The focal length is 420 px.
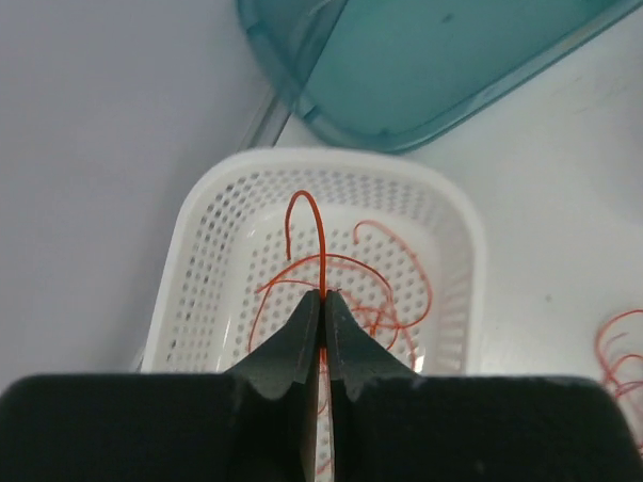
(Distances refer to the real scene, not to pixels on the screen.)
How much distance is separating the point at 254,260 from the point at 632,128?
37.4 centimetres

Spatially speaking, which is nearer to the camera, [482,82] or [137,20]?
[137,20]

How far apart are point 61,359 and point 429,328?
0.351 meters

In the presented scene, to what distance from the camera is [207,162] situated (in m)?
0.476

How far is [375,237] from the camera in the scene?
1.298 feet

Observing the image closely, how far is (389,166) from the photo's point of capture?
12.83 inches

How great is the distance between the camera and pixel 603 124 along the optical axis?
381 mm

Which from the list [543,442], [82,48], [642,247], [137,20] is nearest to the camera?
[543,442]

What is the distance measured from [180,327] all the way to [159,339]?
26 mm

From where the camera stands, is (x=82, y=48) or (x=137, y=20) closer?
(x=82, y=48)

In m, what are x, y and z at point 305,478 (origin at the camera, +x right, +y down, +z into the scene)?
(-0.003, 0.040, 0.068)

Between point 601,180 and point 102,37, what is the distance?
1.397 ft

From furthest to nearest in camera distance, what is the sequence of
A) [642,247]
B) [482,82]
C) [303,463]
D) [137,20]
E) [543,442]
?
[482,82] → [642,247] → [137,20] → [303,463] → [543,442]

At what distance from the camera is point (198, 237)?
366 millimetres

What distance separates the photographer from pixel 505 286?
368mm

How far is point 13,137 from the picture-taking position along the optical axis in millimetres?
276

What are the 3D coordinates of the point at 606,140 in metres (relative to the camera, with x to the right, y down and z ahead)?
(0.258, -0.092, 0.377)

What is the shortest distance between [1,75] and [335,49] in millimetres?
316

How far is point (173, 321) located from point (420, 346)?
213 millimetres

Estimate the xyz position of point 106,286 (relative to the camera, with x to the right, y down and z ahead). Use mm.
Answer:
(-217, 45, 412)

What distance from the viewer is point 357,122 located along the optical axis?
432 mm

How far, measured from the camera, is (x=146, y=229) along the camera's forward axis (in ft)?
1.414

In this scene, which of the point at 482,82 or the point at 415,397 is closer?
the point at 415,397
